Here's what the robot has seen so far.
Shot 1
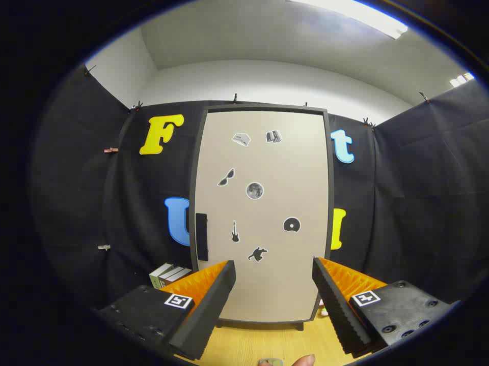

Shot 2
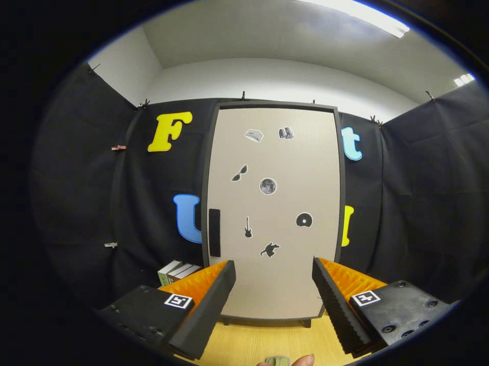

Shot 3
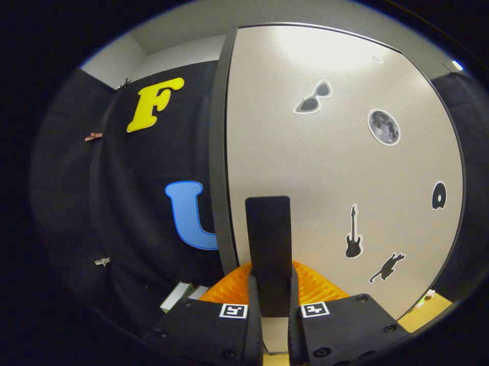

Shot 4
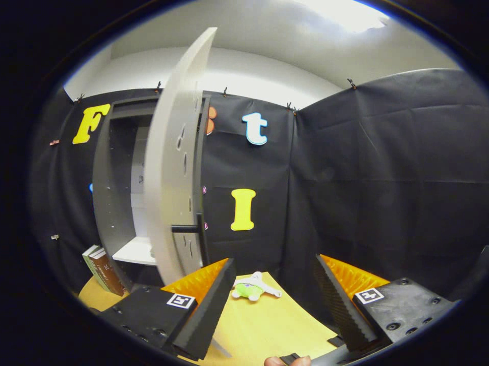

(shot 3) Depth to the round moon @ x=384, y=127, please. Roughly 0.116 m from the viewpoint.
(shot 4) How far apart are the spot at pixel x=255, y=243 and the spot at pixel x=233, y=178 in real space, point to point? Approximately 0.588 m.
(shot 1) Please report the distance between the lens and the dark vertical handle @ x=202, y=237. Approximately 0.399 m.
